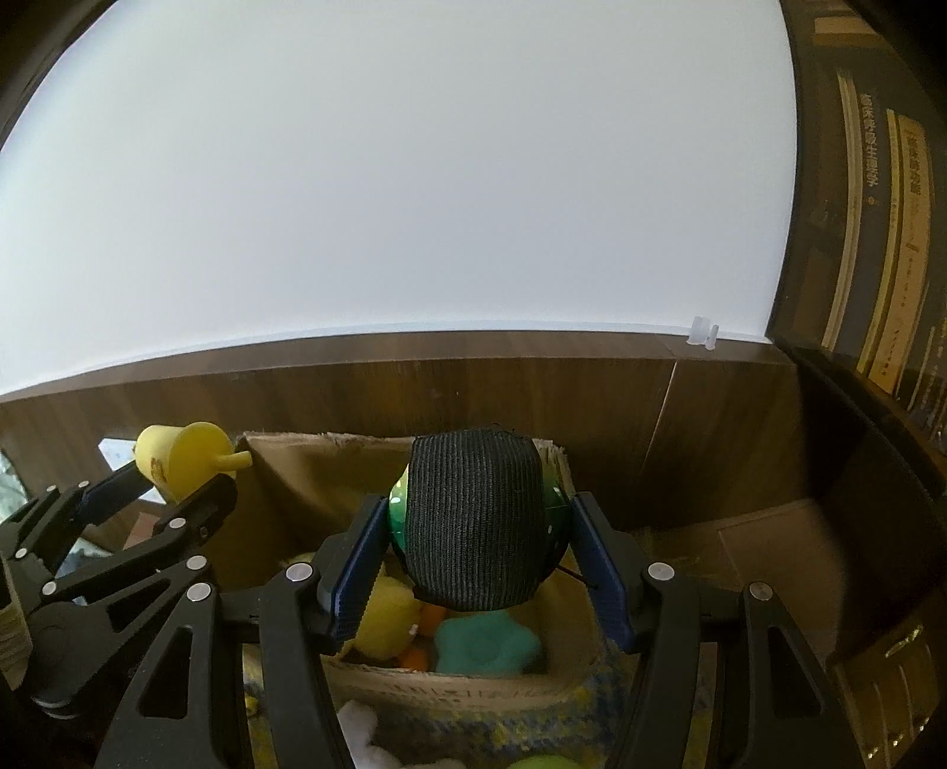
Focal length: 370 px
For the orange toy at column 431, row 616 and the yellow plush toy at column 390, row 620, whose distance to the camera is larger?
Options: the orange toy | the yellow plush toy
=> the orange toy
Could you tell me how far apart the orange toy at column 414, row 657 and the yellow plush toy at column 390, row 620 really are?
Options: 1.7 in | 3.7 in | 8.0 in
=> 1.7 in
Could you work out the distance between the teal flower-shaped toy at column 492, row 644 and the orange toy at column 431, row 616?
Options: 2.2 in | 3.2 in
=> 2.2 in
